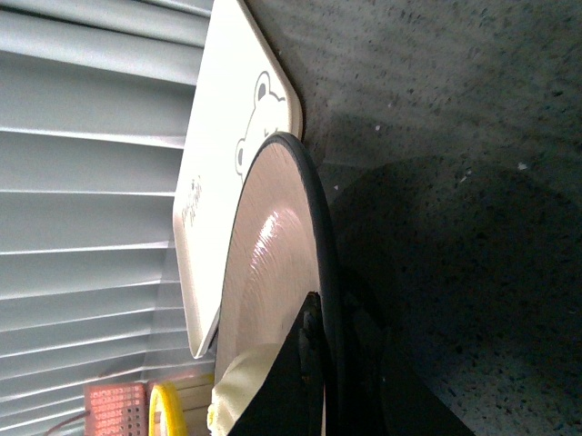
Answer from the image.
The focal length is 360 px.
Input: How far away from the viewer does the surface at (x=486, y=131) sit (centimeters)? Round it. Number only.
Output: 12
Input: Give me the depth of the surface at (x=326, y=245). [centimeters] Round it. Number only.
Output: 9
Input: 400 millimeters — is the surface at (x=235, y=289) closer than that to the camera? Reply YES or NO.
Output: YES
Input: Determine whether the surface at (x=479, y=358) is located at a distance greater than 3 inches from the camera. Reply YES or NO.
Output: YES
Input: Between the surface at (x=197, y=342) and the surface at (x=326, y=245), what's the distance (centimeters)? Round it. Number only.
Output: 44
